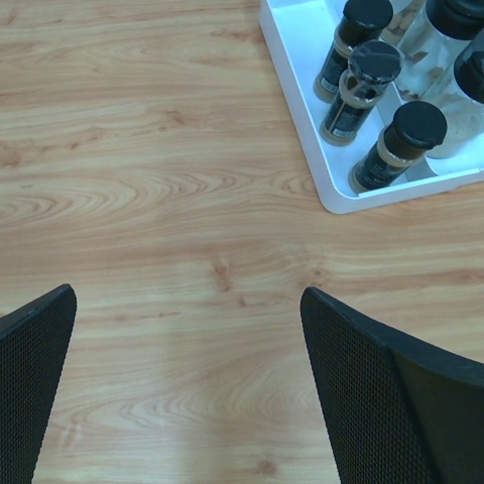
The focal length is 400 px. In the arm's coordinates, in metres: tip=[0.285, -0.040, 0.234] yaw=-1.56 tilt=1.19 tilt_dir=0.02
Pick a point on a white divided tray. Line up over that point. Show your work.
White divided tray: at (298, 27)
Where the gripper would land: (198, 346)
Error right in the image ≈ 0.119 m
Error up in the image ≈ 0.359 m
Image right, in the arm's axes = (cos(yaw), sin(yaw)) = (cos(-1.56), sin(-1.56)) = (0.011, -1.000)
Image up, in the arm's axes = (-sin(yaw), cos(yaw)) = (1.000, 0.011)
Move = error right · image right + error up · image up = 0.119 · (0.011, -1.000) + 0.359 · (1.000, 0.011) = (0.360, -0.115) m
Goal = tip + move = (0.285, -0.040) + (0.360, -0.115) = (0.645, -0.155) m
Distance to move = √(0.360² + (-0.115)²) = 0.378 m
Lined up before moving (within 0.02 m)? 0.378 ≥ 0.02, so no
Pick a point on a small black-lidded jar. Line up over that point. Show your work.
Small black-lidded jar: at (417, 130)
Where the gripper would land: (198, 346)
Error right in the image ≈ 0.170 m
Error up in the image ≈ 0.150 m
Image right, in the arm's axes = (cos(yaw), sin(yaw)) = (cos(-1.56), sin(-1.56)) = (0.011, -1.000)
Image up, in the arm's axes = (-sin(yaw), cos(yaw)) = (1.000, 0.011)
Move = error right · image right + error up · image up = 0.170 · (0.011, -1.000) + 0.150 · (1.000, 0.011) = (0.152, -0.168) m
Goal = tip + move = (0.285, -0.040) + (0.152, -0.168) = (0.437, -0.208) m
Distance to move = √(0.152² + (-0.168)²) = 0.227 m
Lined up before moving (within 0.02 m)? 0.227 ≥ 0.02, so no
